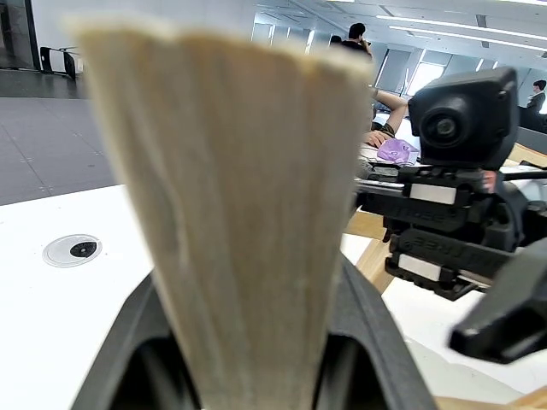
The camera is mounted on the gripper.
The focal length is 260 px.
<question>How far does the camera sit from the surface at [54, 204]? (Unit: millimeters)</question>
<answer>384</answer>
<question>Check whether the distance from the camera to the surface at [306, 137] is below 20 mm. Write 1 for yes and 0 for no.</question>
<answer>0</answer>
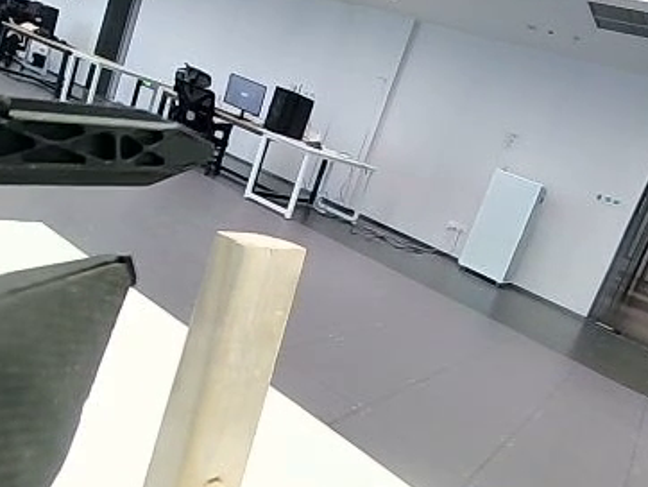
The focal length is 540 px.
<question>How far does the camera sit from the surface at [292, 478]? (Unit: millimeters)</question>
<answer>457</answer>
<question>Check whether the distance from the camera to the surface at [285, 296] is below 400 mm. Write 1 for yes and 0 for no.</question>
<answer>1</answer>
